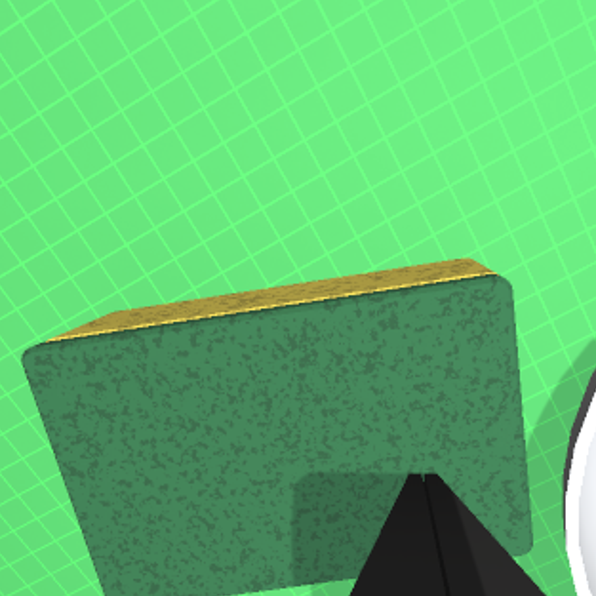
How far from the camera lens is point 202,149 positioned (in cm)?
14.6

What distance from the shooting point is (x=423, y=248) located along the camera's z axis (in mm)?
142

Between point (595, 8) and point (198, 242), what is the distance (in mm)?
117

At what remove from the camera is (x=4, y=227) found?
0.158 meters

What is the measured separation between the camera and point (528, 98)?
0.132 m

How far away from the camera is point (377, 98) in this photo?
0.451 feet

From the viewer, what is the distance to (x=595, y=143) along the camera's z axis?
13.1 cm

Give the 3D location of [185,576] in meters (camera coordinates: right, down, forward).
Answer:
(-0.026, 0.067, 0.125)

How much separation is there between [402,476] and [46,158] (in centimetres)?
12.3

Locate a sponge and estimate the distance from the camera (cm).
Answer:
[282,427], 11.5 cm

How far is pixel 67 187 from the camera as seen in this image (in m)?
0.153

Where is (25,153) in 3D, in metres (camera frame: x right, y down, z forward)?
(-0.069, -0.036, 0.153)

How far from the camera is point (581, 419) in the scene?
104 mm
